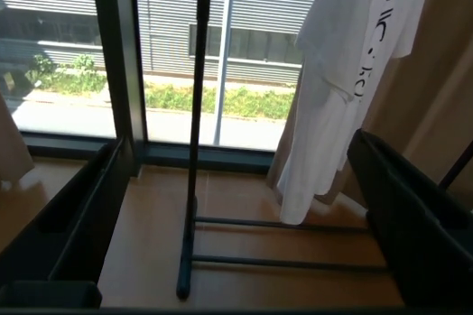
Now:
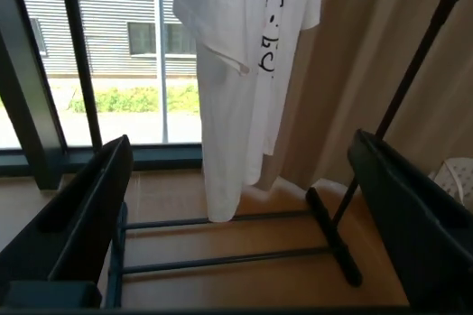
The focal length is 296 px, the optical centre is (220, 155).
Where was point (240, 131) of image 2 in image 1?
[317, 146]
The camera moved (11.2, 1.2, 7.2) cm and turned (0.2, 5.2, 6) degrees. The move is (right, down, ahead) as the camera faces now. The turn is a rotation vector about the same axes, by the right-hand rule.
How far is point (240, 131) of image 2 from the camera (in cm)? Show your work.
In image 1: (317, 146)
Lens distortion: small
Corrected for the turn = (317, 146) rotated by (-0.2, -5.2, -6) degrees = (287, 139)
Shift in x = 287 − 240 = 47 px
Pixels from centre = 287 − 220 = 67 px
Depth = (focal length × move right − pixels from centre × move ahead) ÷ shift = (296 × 11.2 − 67 × 7.2) ÷ 47 = (3315.2 − 482.4) ÷ 47 = 2832.8 ÷ 47 = 60.3 cm
